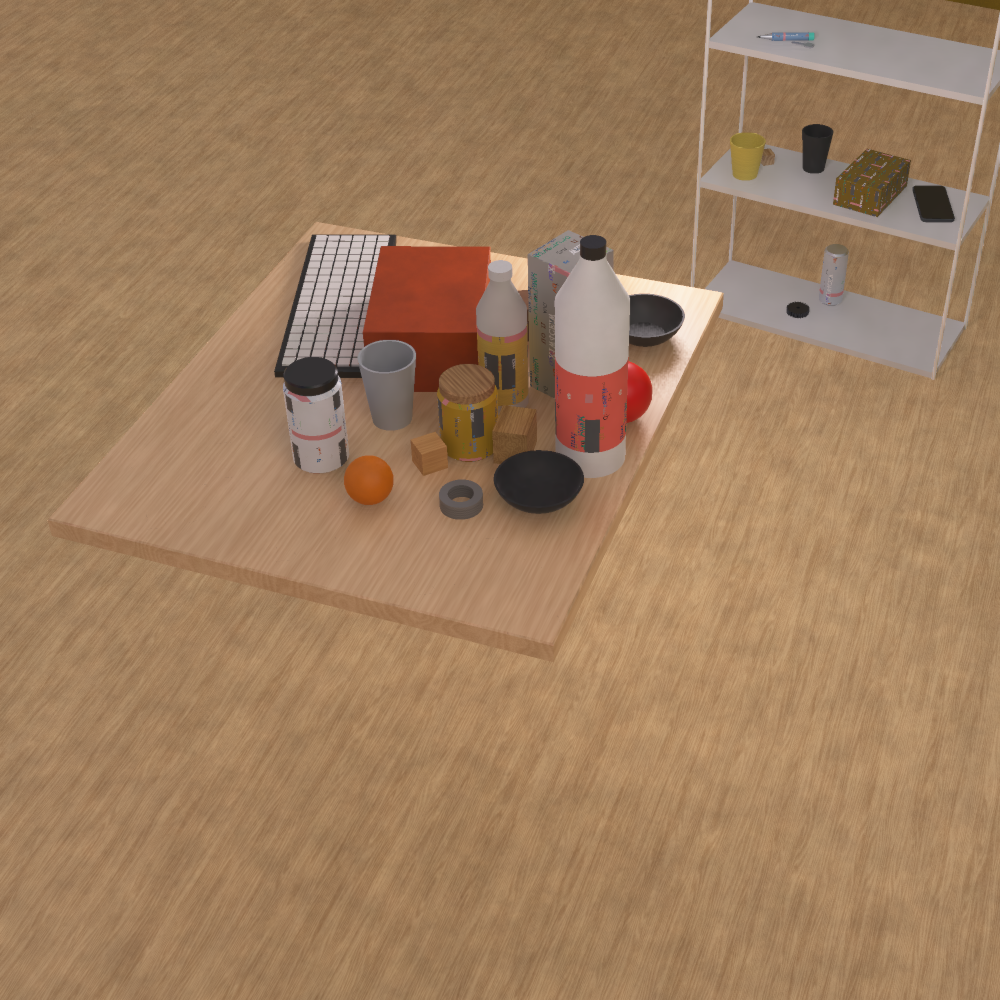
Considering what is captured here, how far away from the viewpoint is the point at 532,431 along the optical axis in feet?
6.381

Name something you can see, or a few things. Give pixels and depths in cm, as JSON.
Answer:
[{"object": "jar", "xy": [315, 415], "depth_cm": 188.0}, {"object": "bowl", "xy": [653, 319], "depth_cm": 217.7}]

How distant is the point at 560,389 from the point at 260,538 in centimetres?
40.2

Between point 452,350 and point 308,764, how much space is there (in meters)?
0.854

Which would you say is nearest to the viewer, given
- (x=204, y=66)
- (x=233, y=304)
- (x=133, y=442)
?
(x=133, y=442)

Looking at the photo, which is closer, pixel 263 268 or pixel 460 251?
pixel 460 251

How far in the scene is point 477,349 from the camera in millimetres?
2023

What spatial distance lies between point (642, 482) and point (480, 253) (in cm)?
101.8

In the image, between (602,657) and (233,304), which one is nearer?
(602,657)

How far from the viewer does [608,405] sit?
1858mm

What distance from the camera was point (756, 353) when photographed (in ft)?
11.157

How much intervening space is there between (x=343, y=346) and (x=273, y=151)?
87.12 inches

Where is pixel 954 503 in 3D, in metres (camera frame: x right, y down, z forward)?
(0.880, 0.007, 2.999)

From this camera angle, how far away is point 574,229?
12.552ft

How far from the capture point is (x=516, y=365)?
1.983 meters

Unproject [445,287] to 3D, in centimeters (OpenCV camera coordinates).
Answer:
(-7.4, -28.7, 209.0)

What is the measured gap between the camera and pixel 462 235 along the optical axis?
381.8 centimetres

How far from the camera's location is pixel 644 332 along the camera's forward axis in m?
2.159
